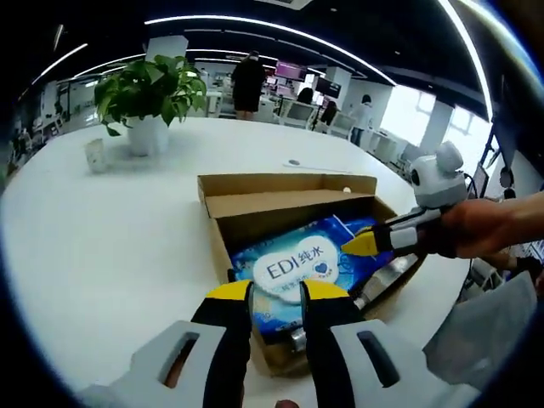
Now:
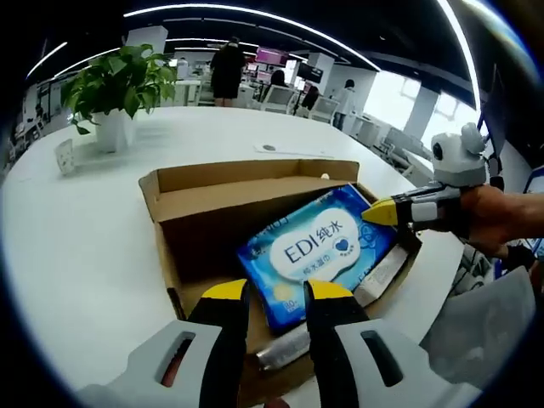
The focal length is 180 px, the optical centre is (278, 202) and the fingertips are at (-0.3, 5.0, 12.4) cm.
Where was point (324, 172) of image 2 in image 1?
[345, 186]
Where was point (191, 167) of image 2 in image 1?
[228, 175]
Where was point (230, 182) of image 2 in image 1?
[264, 191]
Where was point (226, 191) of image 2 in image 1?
[263, 198]
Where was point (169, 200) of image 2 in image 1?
[215, 202]
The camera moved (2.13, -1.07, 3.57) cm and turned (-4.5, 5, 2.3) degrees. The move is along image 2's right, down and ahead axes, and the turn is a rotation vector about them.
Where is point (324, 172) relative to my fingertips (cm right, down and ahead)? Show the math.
Same point in image 1: (345, 186)
Lens distortion: small
Corrected for the turn = (345, 186) rotated by (4.5, -5, -2.3) degrees = (327, 170)
Parallax in x = 327 - 324 = 3 px, too small to triangulate
Depth by eye: about 34.9 cm
Right of the camera: about 9.2 cm
Down from the camera: about -5.9 cm
From the fingertips = (right, down, depth) - fingertips = (9.2, -5.9, 34.9) - (-0.3, 5.0, 12.4) = (9.5, -10.9, 22.5) cm
Between the fingers? no
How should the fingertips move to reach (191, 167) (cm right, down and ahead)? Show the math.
Same point in image 1: (228, 175)
Lens distortion: too large to triangulate
Depth by eye: about 26.8 cm
Right of the camera: about -14.3 cm
Down from the camera: about -5.8 cm
From the fingertips = (right, down, depth) - fingertips = (-14.3, -5.8, 26.8) - (-0.3, 5.0, 12.4) = (-14.0, -10.8, 14.4) cm
Between the fingers? no
